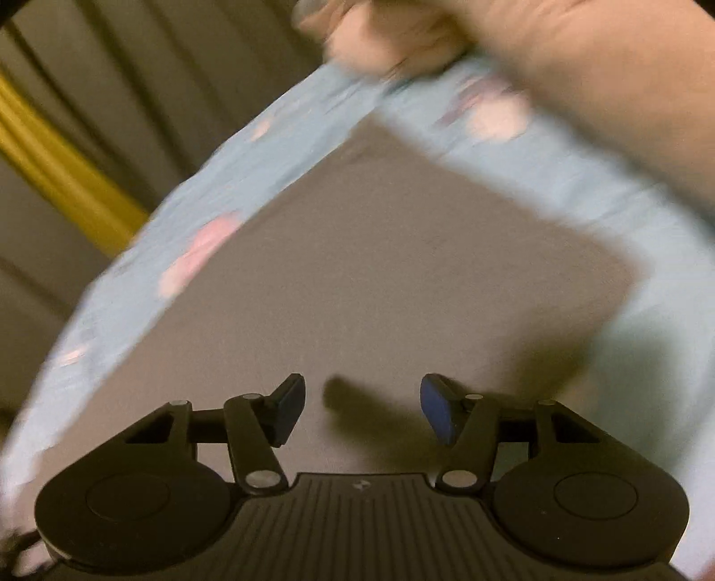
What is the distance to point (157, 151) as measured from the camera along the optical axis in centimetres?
97.6

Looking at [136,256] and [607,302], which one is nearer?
[607,302]

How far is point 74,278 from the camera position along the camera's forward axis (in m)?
0.999

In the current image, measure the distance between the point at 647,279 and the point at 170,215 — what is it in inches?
23.57

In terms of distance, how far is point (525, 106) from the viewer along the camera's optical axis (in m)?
0.225

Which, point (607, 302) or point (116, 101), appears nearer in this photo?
point (607, 302)

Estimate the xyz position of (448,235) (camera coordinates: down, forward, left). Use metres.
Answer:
(-0.042, 0.192, -0.051)

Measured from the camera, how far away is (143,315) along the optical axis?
0.338m

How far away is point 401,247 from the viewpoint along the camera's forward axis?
201mm

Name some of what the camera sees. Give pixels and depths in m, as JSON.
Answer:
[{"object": "bare forearm", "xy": [603, 67], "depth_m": 0.108}, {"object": "pants", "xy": [402, 267], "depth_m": 0.192}]

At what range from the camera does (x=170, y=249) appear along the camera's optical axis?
1.293 feet

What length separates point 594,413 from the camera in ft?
0.372

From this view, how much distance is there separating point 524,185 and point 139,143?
1.281 meters

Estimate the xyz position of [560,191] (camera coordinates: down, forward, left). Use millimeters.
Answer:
(-73, 180, -127)

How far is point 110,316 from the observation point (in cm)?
39.7

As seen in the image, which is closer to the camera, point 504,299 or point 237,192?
point 504,299

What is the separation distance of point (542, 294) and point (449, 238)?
65 mm

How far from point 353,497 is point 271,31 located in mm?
1357
